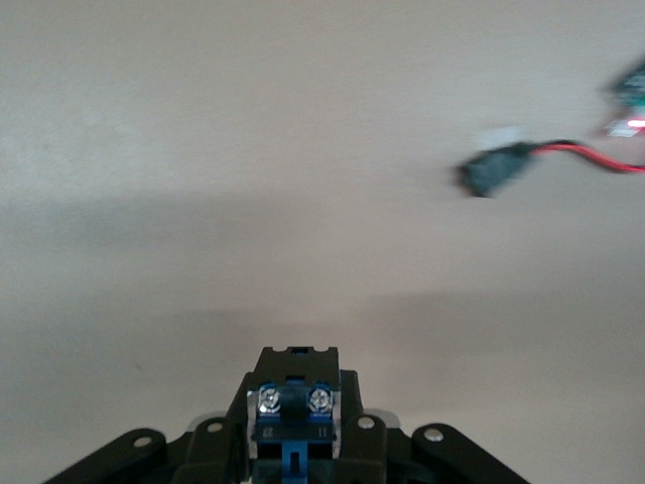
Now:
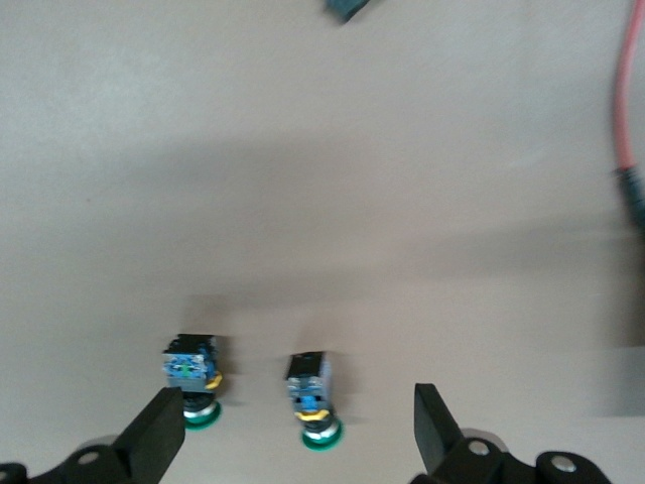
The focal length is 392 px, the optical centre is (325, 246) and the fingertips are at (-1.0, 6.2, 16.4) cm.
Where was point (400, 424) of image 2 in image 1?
out of view
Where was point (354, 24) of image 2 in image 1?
[487, 198]
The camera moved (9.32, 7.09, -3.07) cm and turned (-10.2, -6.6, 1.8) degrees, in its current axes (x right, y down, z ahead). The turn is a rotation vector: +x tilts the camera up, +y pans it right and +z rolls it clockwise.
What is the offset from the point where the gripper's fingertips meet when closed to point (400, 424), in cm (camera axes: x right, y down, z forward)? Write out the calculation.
In image 1: out of view, so can't triangulate
Depth by eye ≈ 35.6 cm
Right of the camera ≈ 6.9 cm
Down from the camera ≈ 16.3 cm
From the fingertips = (right, down, depth) - fingertips = (6.9, 16.3, 35.6) - (-1.0, 6.2, 16.4) = (7.9, 10.1, 19.2) cm
Would the fingertips close on that exact spot? no
